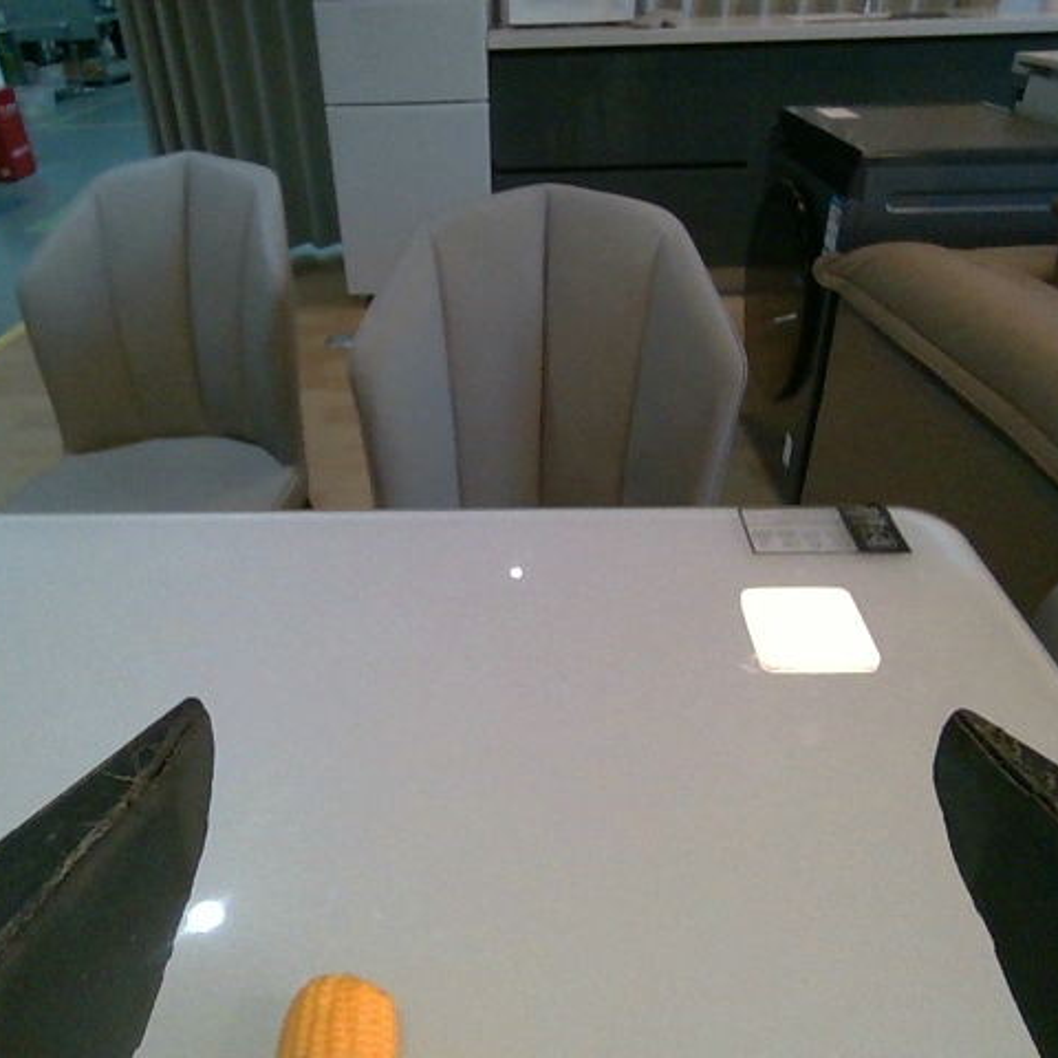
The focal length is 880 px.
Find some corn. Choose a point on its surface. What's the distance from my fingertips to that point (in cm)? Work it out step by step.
Where the fingertips would meet: at (569, 736), depth ~ 10.0 cm
Corn: at (340, 1015), depth ~ 34.2 cm
Forward = object depth - fingertip depth = 34.2 - 10.0 = 24.2 cm
Right of the fingertips ~ -7.1 cm
Down from the fingertips ~ 16.4 cm
Total distance = sqrt(forward**2 + right**2 + down**2) = sqrt(24.2**2 + (-7.1)**2 + 16.4**2) = 30.1 cm
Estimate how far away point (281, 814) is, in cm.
53.3
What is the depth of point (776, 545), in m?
0.78
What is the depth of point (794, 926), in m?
0.47
